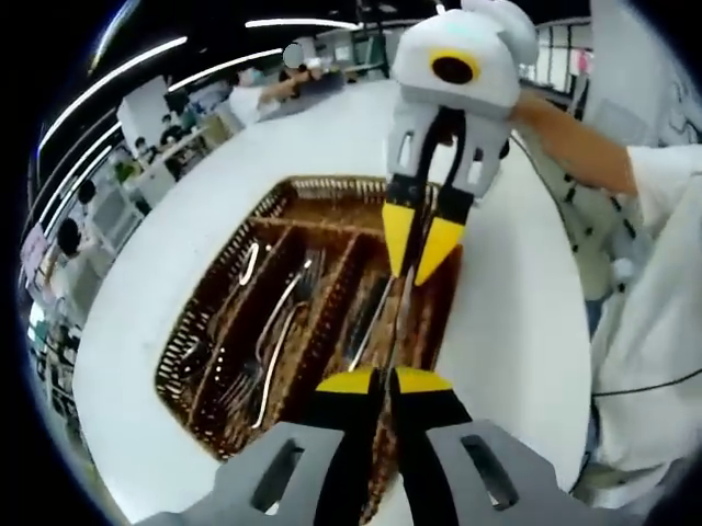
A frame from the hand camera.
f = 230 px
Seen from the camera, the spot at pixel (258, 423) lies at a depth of 16.0 centimetres.
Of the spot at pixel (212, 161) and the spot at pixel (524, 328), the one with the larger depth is the spot at pixel (212, 161).
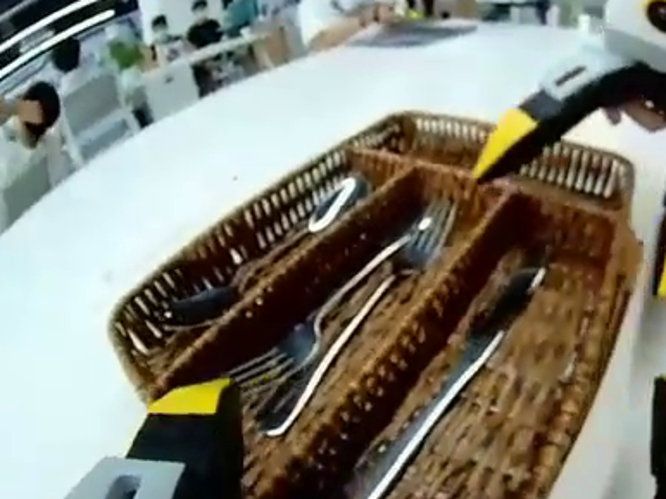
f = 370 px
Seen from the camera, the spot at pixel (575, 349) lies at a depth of 17.0 centimetres.
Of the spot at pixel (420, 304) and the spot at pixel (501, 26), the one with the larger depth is the spot at pixel (501, 26).
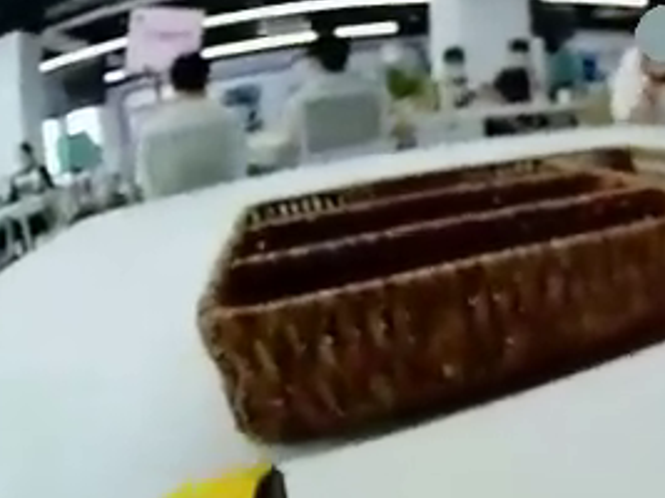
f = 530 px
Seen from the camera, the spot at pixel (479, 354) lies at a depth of 18.9 centimetres.
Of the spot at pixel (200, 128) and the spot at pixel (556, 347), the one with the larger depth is the spot at pixel (200, 128).
